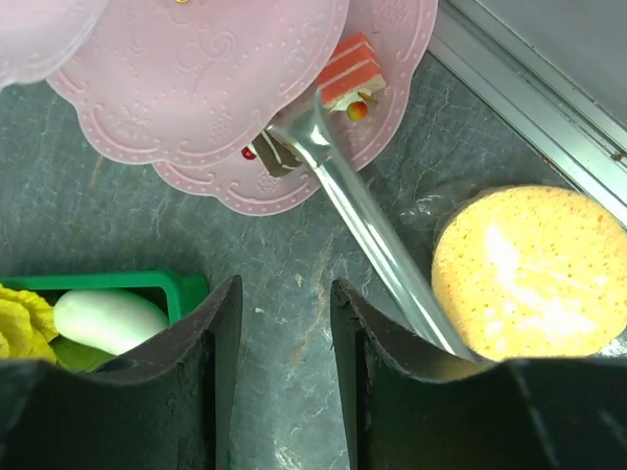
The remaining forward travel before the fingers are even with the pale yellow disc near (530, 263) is 54 millimeters.
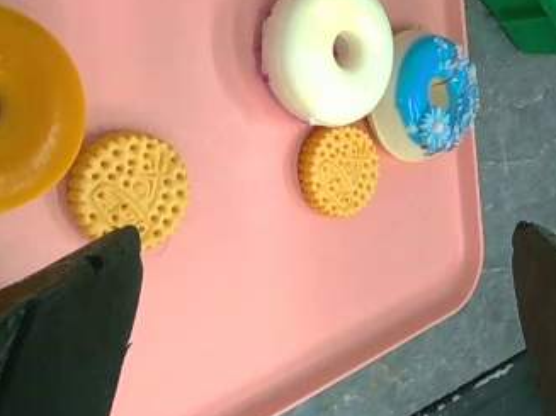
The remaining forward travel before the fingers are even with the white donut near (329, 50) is 143 millimeters.
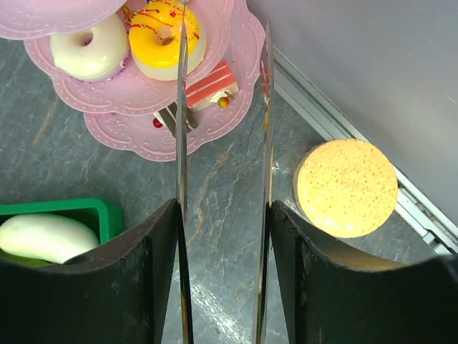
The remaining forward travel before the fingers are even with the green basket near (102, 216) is 82 millimeters.
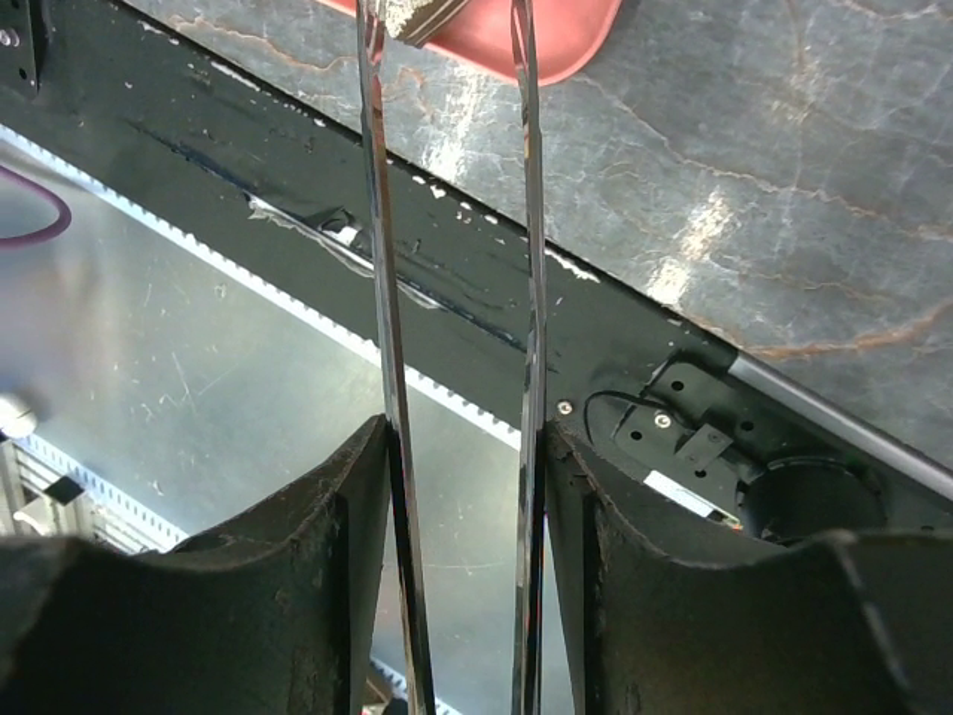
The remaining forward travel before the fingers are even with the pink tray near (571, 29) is 178 millimeters.
